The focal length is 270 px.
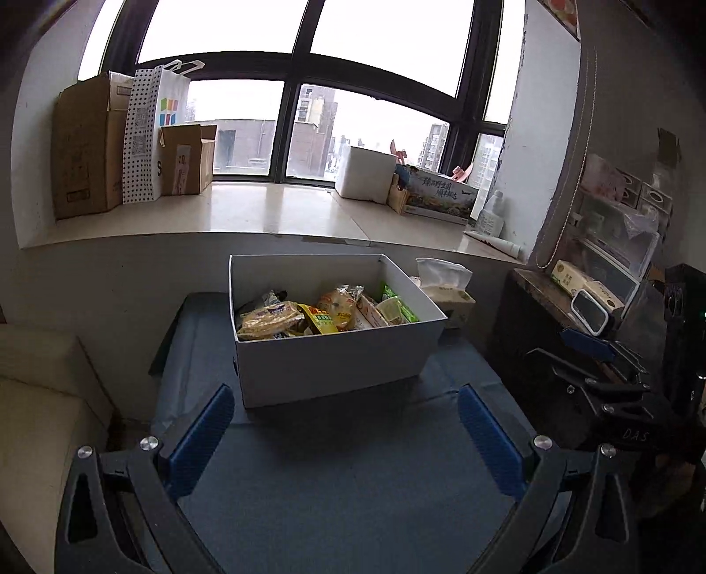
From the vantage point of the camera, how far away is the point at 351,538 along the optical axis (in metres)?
0.21

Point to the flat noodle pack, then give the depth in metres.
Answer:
(268, 320), 0.323 metres

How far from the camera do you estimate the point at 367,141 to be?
938 millimetres

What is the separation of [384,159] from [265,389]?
0.79 m

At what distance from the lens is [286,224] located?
0.54 meters

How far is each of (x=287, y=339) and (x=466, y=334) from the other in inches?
28.05

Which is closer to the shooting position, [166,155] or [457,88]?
[166,155]

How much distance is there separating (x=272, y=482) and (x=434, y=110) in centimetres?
125.4

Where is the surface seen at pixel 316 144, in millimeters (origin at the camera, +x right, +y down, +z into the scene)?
(-122, -617, 898)

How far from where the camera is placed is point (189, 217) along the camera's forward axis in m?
0.50

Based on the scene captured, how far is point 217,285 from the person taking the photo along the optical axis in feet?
1.67

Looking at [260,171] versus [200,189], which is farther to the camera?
[260,171]

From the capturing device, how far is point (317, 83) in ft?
2.40

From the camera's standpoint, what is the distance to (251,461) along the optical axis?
0.26 m

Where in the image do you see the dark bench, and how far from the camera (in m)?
[353,494], 0.255 m

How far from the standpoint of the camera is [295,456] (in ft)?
0.93

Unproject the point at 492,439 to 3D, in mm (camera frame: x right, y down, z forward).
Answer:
(52, 48, 79)

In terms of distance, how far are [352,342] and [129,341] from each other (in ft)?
1.92

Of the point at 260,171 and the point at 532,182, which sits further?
the point at 260,171
